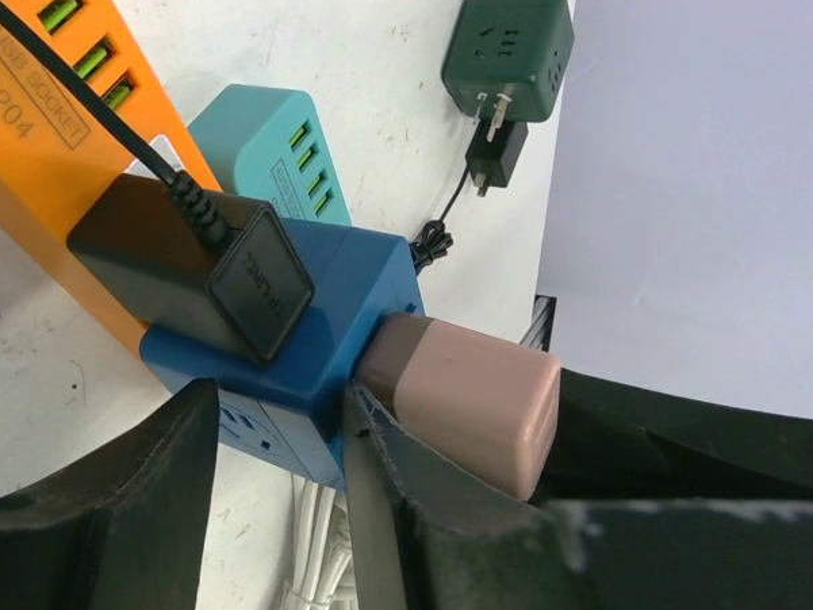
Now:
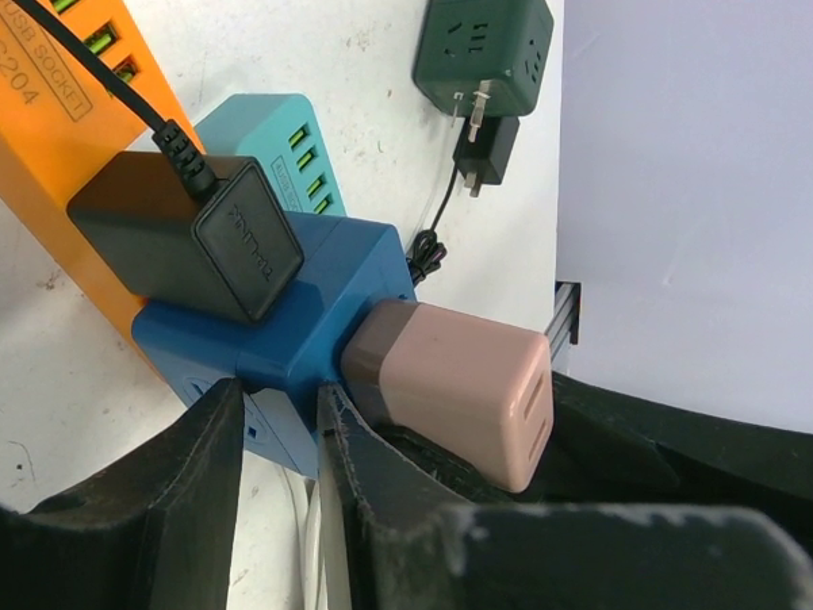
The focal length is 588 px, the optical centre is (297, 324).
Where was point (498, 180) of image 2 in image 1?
[504, 183]
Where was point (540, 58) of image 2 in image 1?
[560, 69]
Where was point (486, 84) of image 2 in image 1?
[510, 87]
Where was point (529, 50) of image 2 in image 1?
[553, 60]
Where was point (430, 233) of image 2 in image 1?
[439, 223]
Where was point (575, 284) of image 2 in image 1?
[551, 298]
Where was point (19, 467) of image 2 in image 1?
[71, 396]
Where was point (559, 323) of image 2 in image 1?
[534, 334]
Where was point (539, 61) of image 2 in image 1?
[559, 72]
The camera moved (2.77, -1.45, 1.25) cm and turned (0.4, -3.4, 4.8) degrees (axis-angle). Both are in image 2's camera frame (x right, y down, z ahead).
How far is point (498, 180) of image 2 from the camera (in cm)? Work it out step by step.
In image 1: (504, 183)
Lens distortion: small
Corrected for the turn = (504, 183) rotated by (-0.4, 3.4, -4.8) degrees = (531, 166)
Shift in x = 531 - 498 = 33 px
Pixels from centre = 531 - 297 = 234 px
Depth = (focal length * move right - pixels from centre * move ahead) / shift = (588 * 2.77 - 234 * 1.25) / 33 = (1628.76 - 292.5) / 33 = 1336.26 / 33 = 40.5 cm
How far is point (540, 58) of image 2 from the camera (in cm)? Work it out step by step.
In image 1: (560, 69)
Lens distortion: small
Corrected for the turn = (560, 69) rotated by (-0.4, 3.4, -4.8) degrees = (579, 44)
Shift in x = 579 - 540 = 39 px
Pixels from centre = 579 - 297 = 282 px
Depth = (focal length * move right - pixels from centre * move ahead) / shift = (588 * 2.77 - 282 * 1.25) / 39 = (1628.76 - 352.5) / 39 = 1276.26 / 39 = 32.7 cm
